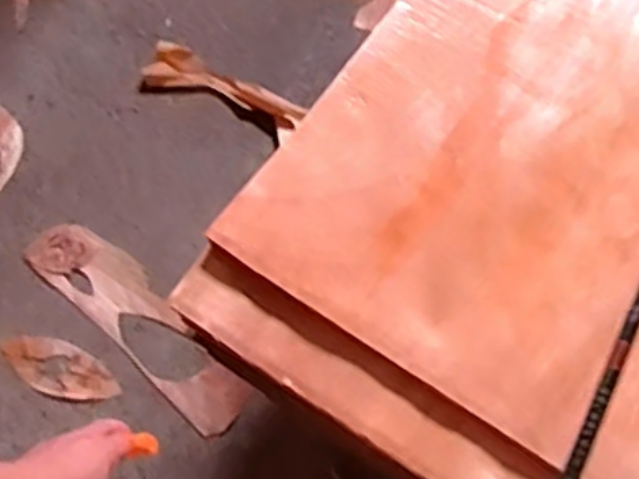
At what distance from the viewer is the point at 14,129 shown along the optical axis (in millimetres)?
1677

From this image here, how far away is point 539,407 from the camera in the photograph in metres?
1.015

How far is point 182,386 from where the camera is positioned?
1455mm

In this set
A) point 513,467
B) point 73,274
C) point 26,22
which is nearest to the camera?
point 513,467

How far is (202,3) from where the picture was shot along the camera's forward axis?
176.6 cm

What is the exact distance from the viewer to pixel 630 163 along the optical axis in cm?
113.9

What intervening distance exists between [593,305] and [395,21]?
52.5cm

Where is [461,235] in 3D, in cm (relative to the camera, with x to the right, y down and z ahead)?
(19.2, -0.5, 109.7)

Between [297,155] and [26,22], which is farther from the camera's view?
[26,22]

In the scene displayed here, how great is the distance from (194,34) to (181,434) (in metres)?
0.829

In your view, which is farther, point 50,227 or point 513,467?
point 50,227

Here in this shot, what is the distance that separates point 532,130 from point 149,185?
798 millimetres

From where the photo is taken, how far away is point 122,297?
5.071 ft

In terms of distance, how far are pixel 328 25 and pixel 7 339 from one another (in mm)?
881

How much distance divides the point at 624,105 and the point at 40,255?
1.075m

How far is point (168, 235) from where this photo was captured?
160.1cm

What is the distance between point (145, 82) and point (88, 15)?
222 millimetres

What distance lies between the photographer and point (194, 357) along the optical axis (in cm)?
146.7

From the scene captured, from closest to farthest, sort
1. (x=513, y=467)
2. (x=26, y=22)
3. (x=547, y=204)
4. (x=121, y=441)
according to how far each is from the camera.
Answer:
(x=121, y=441) → (x=513, y=467) → (x=547, y=204) → (x=26, y=22)

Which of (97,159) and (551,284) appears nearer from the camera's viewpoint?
(551,284)

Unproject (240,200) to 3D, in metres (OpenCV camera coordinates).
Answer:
(-0.107, -0.054, 1.122)

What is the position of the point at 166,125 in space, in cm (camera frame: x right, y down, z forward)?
(-30.7, -22.9, 166.3)

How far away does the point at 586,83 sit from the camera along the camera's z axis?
3.888ft
